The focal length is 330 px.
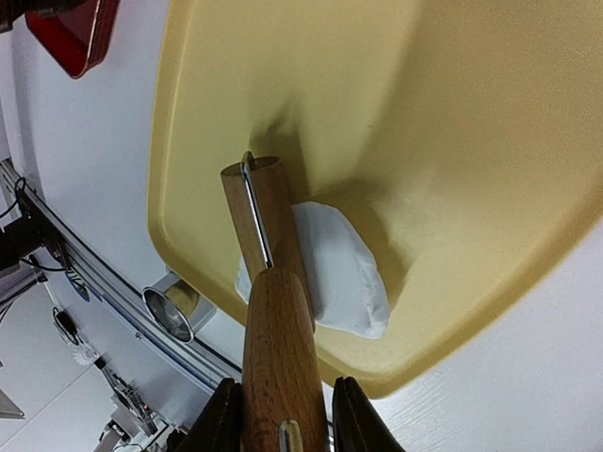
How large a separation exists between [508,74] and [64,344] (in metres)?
1.86

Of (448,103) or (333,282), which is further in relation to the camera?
(333,282)

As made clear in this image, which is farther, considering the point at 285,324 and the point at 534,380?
the point at 534,380

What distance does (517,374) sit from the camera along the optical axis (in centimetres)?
15.1

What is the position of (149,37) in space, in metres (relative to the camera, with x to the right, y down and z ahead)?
(-0.093, -0.121, 0.168)

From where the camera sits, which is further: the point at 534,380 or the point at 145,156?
the point at 145,156

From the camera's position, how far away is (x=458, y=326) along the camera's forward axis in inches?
6.18

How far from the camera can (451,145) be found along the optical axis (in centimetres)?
11.8

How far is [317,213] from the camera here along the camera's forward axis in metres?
0.15

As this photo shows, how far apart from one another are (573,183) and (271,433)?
0.14 m

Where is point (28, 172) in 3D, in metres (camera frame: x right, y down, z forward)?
(-0.457, -0.093, 0.422)

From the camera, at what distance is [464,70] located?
0.10 m

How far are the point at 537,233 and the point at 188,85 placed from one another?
0.20 meters

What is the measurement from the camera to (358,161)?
14.3 cm

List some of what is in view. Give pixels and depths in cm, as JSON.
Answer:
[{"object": "soft white dough", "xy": [344, 273], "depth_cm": 15.5}, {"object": "wooden roller", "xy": [268, 236], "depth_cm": 14.5}]

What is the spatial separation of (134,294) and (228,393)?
325 millimetres

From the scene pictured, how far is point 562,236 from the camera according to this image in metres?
0.11

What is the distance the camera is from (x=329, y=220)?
0.498ft
